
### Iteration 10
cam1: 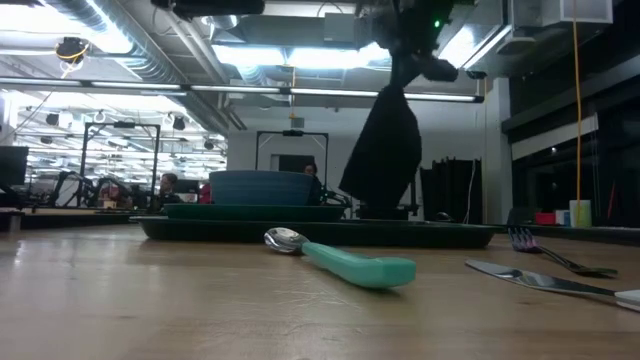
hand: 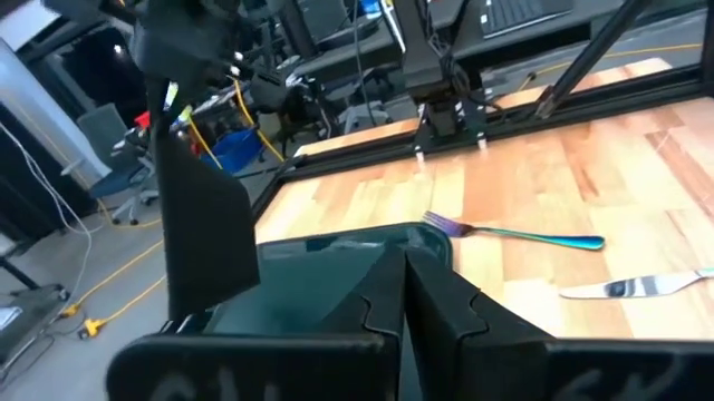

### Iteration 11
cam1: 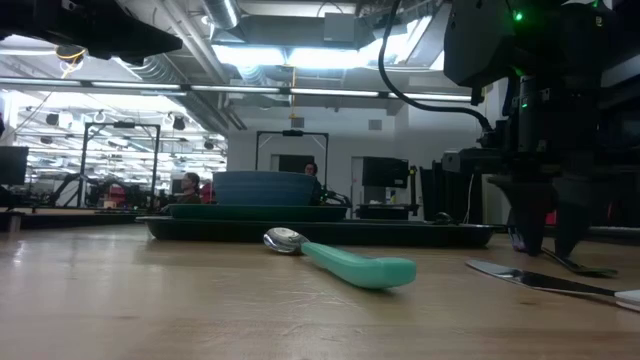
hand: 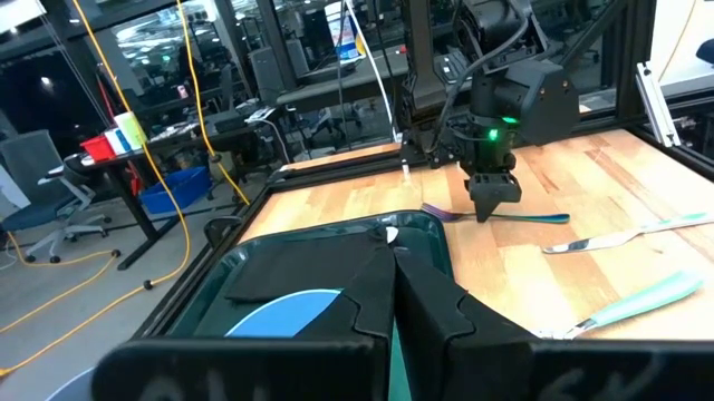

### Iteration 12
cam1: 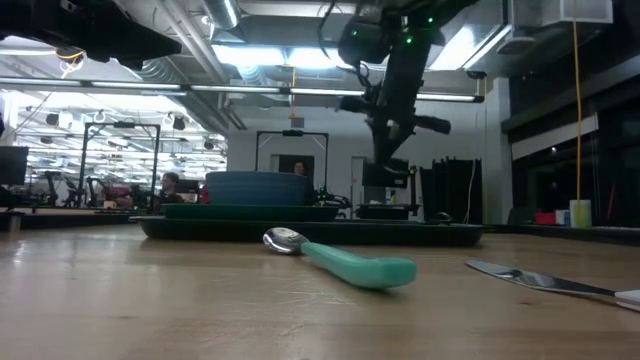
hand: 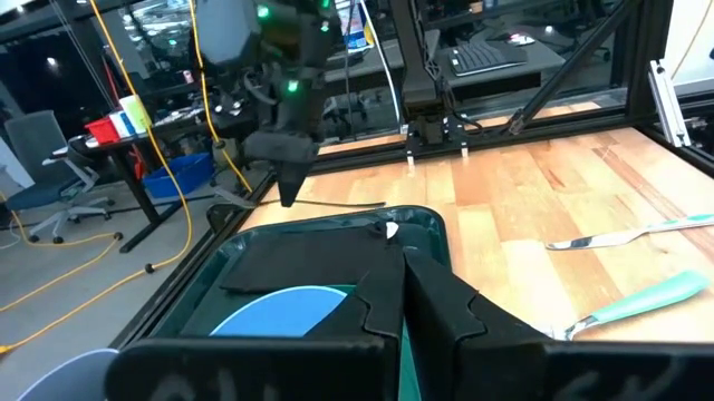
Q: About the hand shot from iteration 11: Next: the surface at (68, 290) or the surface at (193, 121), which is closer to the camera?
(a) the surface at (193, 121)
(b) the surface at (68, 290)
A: a
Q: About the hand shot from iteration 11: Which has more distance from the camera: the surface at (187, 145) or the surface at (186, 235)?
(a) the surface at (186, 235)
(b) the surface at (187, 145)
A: a
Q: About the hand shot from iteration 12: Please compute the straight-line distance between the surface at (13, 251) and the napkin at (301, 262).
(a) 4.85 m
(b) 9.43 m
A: a
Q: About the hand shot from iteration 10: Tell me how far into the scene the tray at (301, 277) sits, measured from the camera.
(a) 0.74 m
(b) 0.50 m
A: b
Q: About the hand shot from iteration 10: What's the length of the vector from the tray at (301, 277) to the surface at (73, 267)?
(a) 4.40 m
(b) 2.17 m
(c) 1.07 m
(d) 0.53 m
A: a
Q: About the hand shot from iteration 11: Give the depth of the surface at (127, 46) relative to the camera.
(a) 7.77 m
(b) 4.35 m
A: b
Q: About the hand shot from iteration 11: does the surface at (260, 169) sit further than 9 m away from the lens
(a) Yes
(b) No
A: b
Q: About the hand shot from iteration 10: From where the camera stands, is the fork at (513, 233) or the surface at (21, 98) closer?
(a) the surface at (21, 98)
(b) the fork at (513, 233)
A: b
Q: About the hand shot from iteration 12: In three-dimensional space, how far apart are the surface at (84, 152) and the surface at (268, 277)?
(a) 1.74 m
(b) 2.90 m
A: b
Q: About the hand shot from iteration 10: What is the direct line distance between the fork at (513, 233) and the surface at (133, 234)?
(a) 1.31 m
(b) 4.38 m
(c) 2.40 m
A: b
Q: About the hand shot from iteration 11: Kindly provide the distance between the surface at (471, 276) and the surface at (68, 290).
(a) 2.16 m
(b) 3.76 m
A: b
